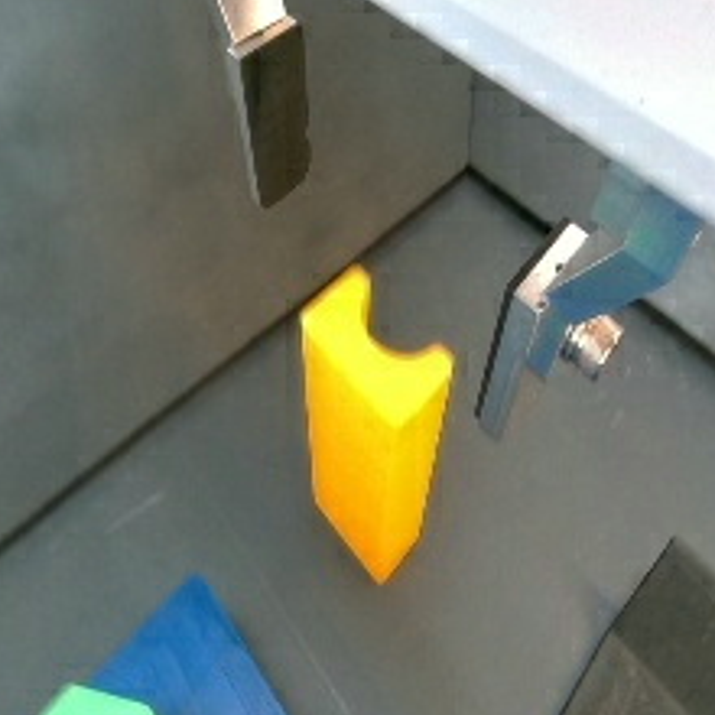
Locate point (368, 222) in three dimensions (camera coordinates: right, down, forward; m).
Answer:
(0.007, -0.065, 0.331)

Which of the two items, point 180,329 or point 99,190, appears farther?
point 180,329

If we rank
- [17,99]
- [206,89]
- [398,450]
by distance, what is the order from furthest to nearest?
[206,89]
[17,99]
[398,450]

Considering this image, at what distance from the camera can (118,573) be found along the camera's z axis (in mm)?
233

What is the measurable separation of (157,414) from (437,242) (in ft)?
0.65

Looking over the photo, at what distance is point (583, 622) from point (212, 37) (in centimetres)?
28.9

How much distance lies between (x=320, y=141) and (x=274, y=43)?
184 millimetres

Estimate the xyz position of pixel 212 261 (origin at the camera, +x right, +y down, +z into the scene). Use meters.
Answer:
(-0.079, -0.039, 0.279)

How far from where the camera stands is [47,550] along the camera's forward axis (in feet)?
0.78

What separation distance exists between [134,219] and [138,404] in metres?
0.07

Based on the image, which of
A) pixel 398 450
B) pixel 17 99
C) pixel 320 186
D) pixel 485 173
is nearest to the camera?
pixel 398 450

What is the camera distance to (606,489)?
0.26 meters

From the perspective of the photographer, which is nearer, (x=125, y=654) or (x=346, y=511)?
(x=125, y=654)

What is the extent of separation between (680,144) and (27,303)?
0.850ft

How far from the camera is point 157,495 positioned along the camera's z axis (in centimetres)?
25.3

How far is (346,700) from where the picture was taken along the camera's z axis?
0.21 meters

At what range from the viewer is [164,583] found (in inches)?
9.12

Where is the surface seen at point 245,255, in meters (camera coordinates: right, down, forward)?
(-0.064, -0.043, 0.288)

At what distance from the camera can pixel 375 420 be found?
0.17 meters

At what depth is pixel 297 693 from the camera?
0.689 ft

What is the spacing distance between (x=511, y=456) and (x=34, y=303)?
24.3 centimetres

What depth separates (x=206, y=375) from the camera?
0.28 meters
